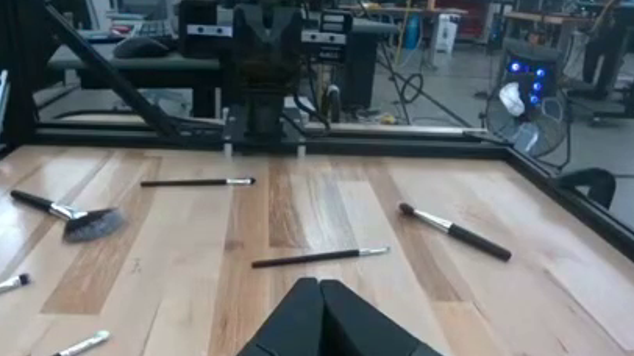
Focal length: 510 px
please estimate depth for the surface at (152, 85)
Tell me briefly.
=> In camera coordinates, the surface at (152, 85) has a depth of 41.8 in.
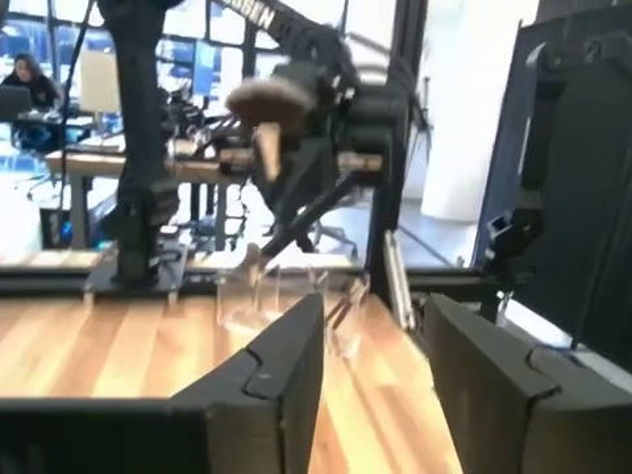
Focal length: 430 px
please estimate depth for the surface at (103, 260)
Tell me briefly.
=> In camera coordinates, the surface at (103, 260) has a depth of 26.4 in.
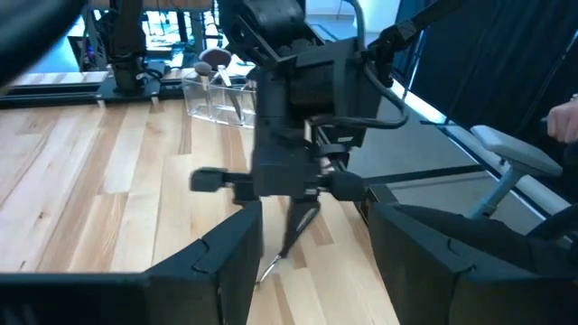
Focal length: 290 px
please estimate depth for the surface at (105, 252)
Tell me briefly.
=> In camera coordinates, the surface at (105, 252) has a depth of 13.6 in.
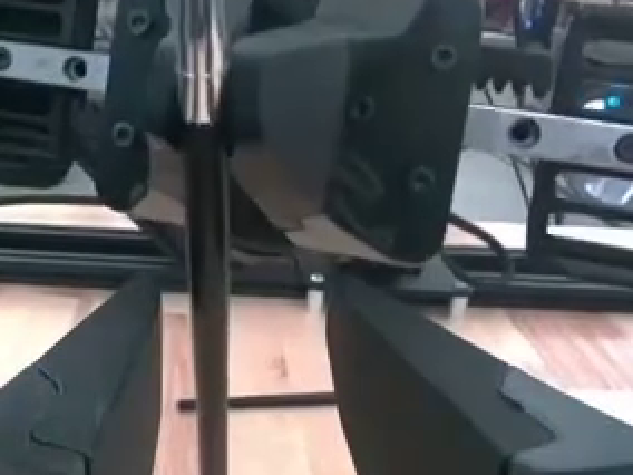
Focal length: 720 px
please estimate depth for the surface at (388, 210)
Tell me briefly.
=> In camera coordinates, the surface at (388, 210) has a depth of 6.0 in.
